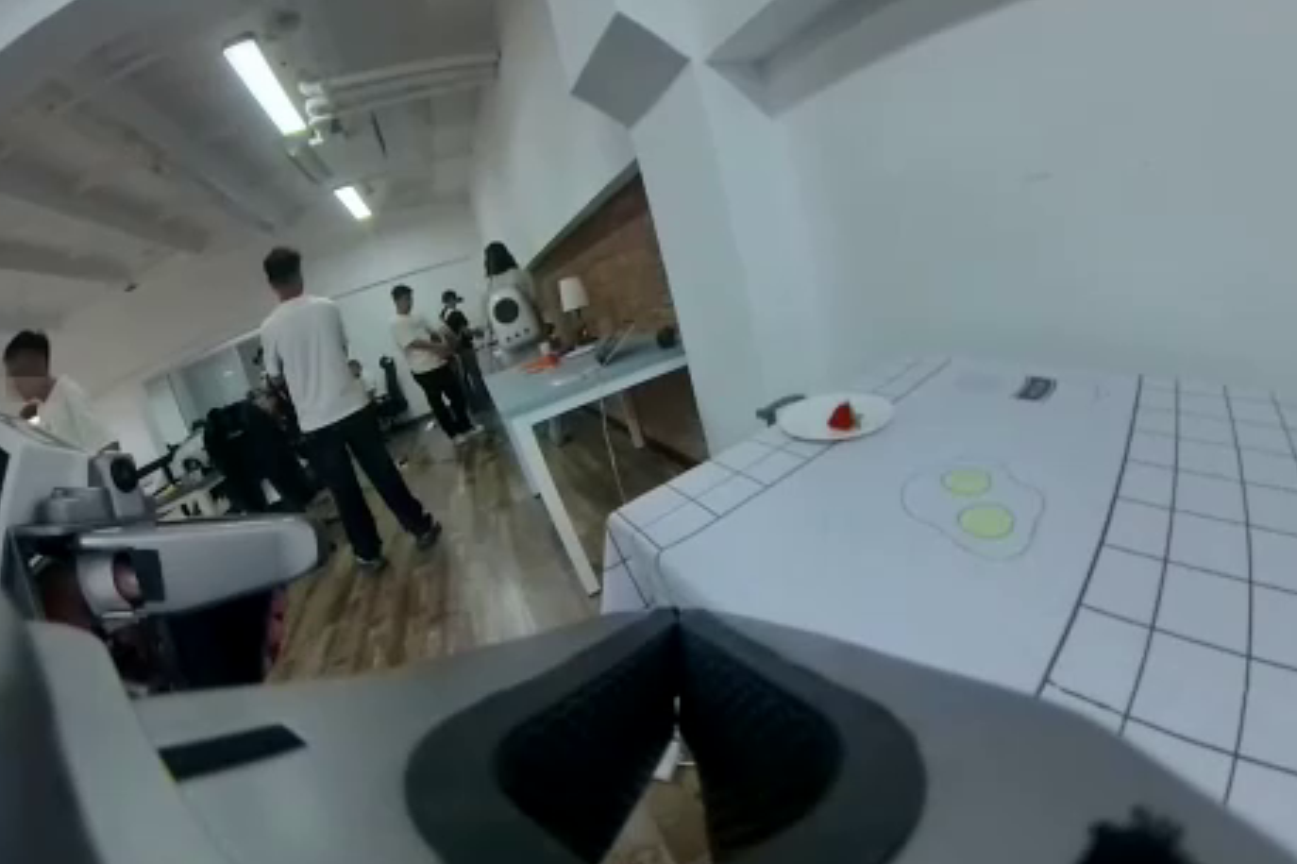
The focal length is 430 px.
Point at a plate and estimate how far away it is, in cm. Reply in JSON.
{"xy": [802, 420], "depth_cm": 58.3}
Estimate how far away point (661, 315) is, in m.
1.942
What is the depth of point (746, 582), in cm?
33.2
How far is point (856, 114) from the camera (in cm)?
77.9
